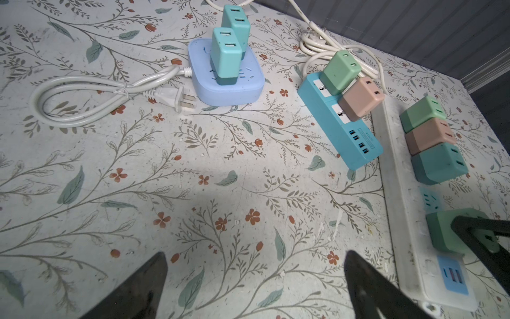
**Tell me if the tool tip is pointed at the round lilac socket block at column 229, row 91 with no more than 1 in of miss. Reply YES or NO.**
NO

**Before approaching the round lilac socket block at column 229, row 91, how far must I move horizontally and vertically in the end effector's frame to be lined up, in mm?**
You'd move 31 mm to the left and 58 mm up.

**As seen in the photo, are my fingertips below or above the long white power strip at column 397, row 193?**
The fingertips appear below the long white power strip at column 397, row 193 in the photo.

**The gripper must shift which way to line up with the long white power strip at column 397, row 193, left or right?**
From what I can see, right.

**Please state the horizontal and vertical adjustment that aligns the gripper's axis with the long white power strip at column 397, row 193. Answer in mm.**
The sideways and vertical offset from the gripper's axis to the long white power strip at column 397, row 193 is 203 mm to the right and 66 mm down.

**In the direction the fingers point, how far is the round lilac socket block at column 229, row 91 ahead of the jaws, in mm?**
It's 183 mm.

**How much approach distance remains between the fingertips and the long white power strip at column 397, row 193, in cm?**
About 14.2 cm along the axis.

